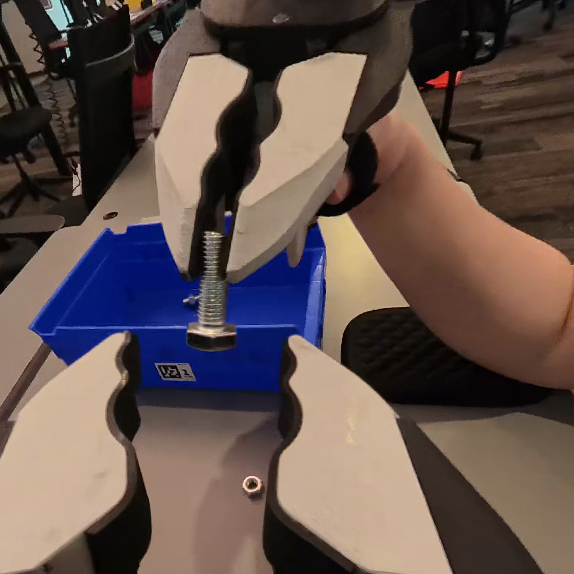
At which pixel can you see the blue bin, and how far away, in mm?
[252, 359], 391 mm

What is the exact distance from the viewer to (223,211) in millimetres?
172

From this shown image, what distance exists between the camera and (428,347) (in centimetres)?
43.7

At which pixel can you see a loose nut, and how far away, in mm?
[251, 484], 344 mm

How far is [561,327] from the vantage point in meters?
0.351

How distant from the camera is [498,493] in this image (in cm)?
33.2

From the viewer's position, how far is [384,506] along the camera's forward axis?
0.231ft

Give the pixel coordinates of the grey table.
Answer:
(199, 461)

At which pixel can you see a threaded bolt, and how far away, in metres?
[210,300], 0.132 metres

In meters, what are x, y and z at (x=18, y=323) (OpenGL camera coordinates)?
(-0.414, -0.055, -0.574)

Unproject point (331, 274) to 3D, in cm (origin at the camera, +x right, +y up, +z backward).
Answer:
(5.3, 1.0, -59.4)

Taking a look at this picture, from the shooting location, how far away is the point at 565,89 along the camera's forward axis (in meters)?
3.054

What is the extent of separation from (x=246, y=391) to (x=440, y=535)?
381 millimetres

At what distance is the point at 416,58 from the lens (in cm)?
206.7

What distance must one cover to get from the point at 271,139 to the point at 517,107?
3.229 meters

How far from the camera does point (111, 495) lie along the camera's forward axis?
0.210 ft
